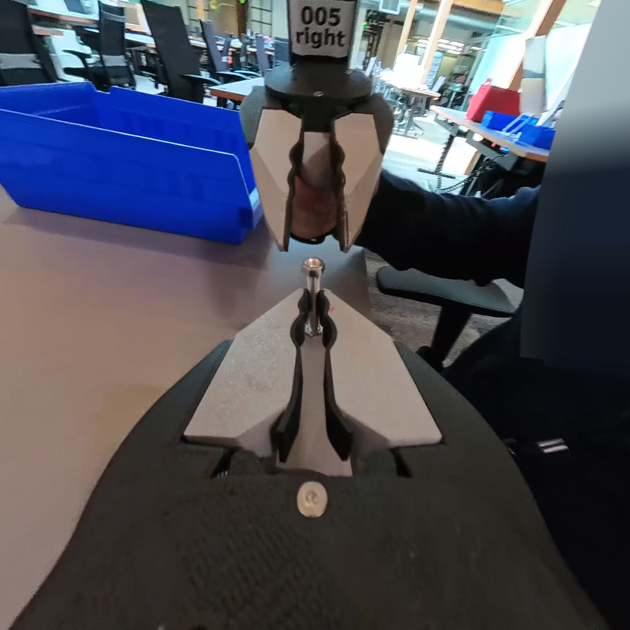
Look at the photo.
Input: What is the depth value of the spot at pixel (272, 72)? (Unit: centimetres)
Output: 17.8
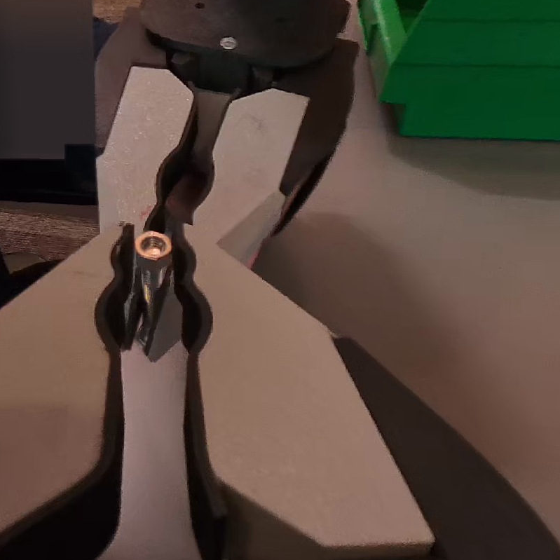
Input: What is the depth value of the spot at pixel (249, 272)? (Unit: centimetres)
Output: 11.4
